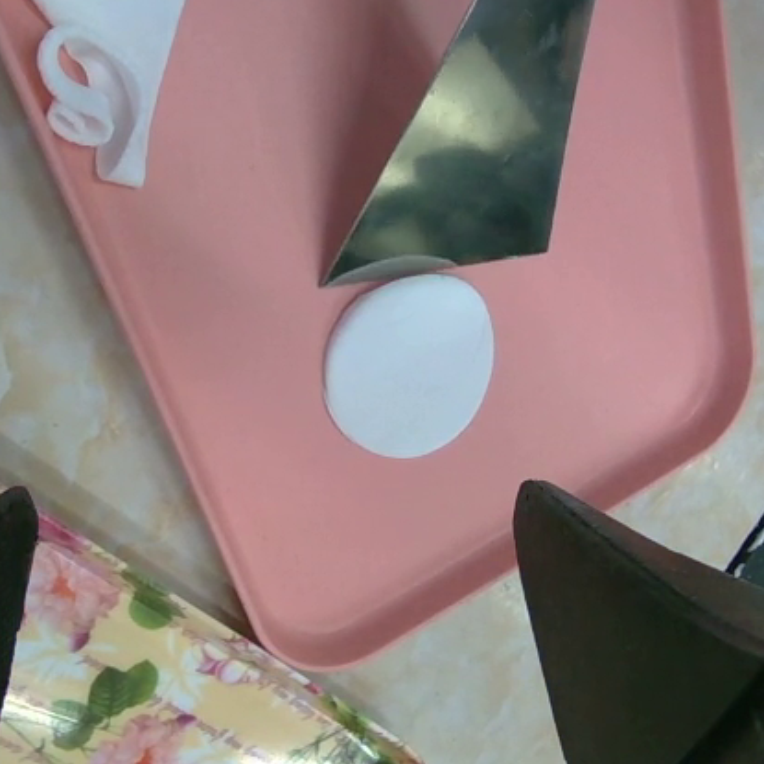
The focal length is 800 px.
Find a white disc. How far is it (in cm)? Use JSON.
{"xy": [411, 348], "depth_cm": 26.0}
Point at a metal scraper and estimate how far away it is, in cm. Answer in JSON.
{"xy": [459, 207], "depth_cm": 24.0}
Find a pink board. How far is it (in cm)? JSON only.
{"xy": [361, 536], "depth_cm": 27.3}
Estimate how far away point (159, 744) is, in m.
0.26
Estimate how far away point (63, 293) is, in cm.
21.7
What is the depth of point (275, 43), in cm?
21.9
